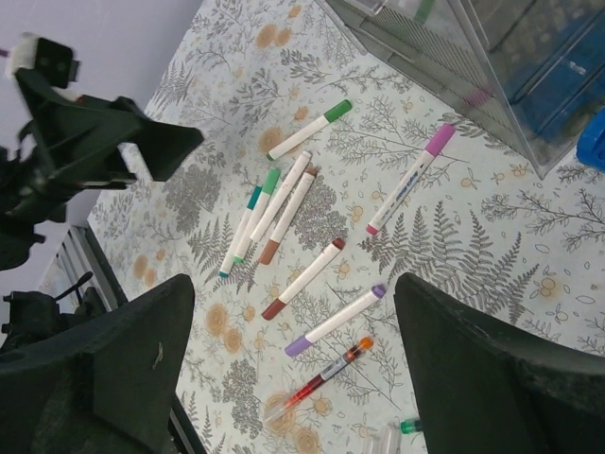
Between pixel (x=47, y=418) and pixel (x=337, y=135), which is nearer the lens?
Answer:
pixel (x=47, y=418)
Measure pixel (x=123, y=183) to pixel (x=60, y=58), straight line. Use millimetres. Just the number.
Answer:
135
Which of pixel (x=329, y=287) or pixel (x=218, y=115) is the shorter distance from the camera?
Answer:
pixel (x=329, y=287)
